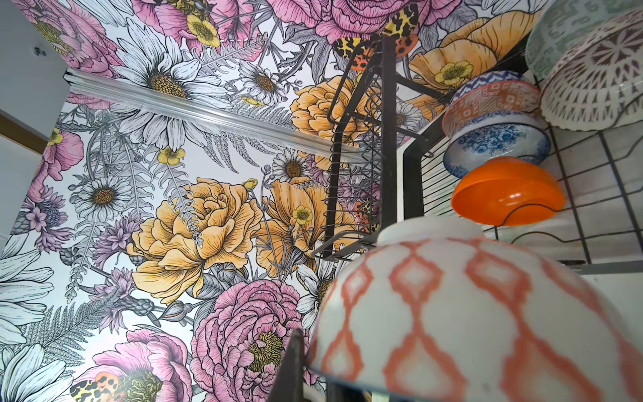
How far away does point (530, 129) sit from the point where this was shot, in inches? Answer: Around 12in.
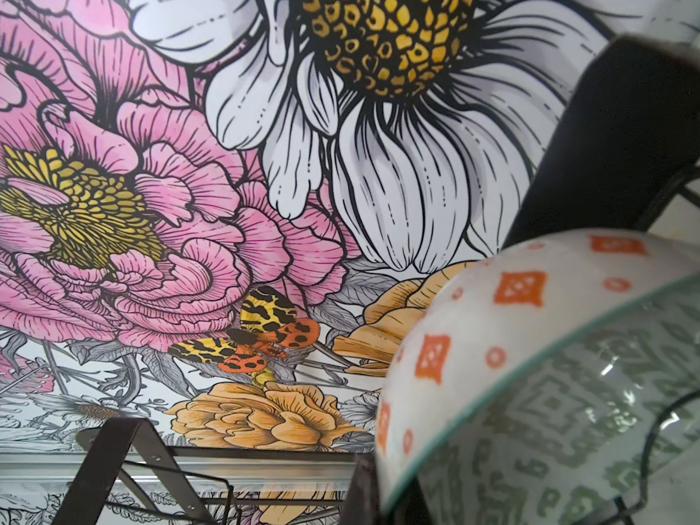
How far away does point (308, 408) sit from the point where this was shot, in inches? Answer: Around 18in.
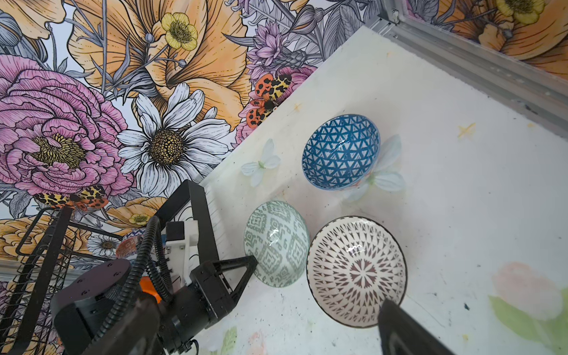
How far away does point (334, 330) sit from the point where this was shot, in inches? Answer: Around 12in.
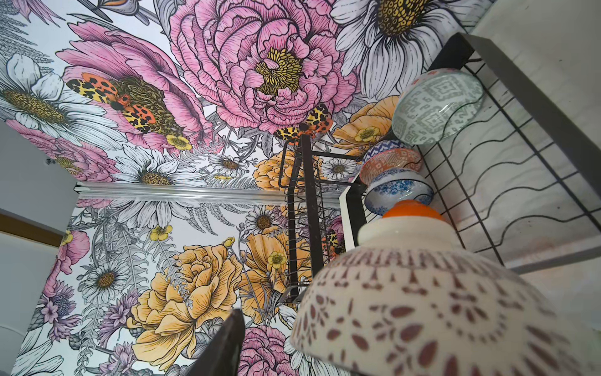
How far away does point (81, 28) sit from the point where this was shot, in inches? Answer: Around 13in.
